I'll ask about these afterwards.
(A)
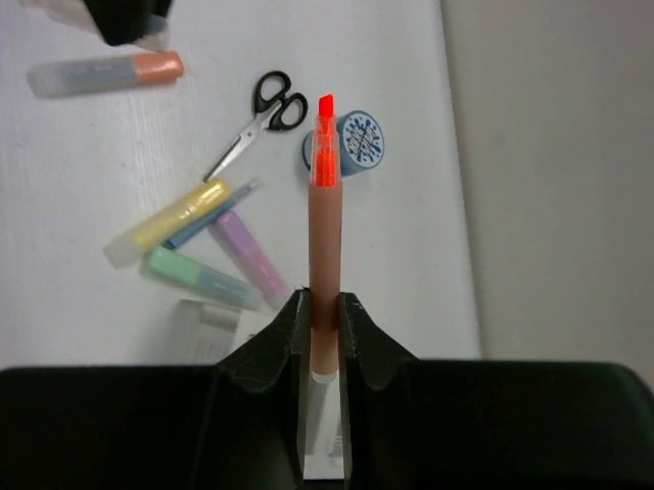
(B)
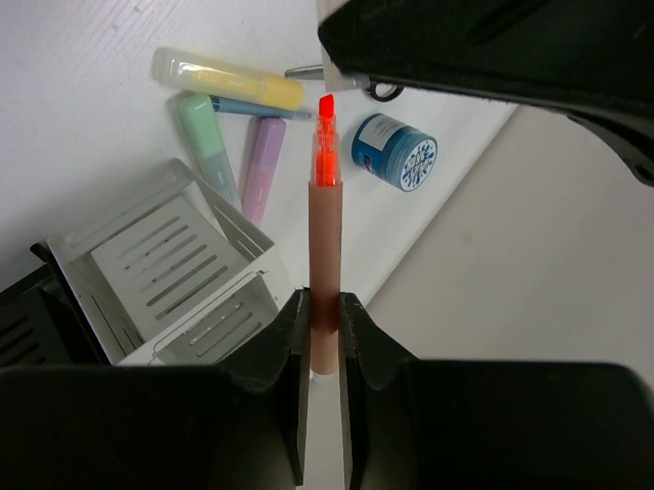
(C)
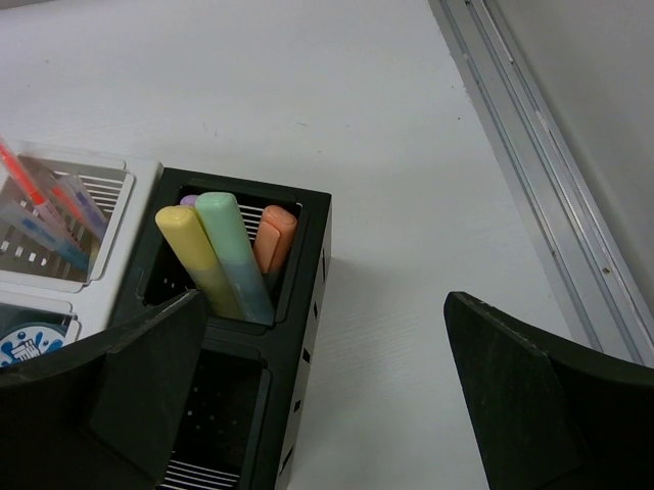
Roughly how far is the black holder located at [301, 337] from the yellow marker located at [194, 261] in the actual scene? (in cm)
It's about 7.9 cm.

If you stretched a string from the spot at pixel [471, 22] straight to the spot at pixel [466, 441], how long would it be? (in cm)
About 45.5 cm apart.

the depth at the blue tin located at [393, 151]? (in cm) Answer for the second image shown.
I'd estimate 40.9 cm.

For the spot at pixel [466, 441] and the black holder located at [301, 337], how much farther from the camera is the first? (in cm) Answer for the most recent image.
9.7 cm behind.

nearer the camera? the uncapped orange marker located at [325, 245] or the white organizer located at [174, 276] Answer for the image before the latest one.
The uncapped orange marker.

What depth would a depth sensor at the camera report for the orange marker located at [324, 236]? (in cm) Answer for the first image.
13.0 cm from the camera.

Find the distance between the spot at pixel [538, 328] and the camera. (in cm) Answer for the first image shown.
The spot at pixel [538, 328] sits about 58.3 cm away.

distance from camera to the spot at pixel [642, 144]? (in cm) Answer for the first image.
Close to 46.8 cm.

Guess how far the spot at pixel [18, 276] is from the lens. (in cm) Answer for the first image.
About 29.8 cm from the camera.

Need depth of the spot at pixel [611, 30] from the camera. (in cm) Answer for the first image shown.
48.1 cm.

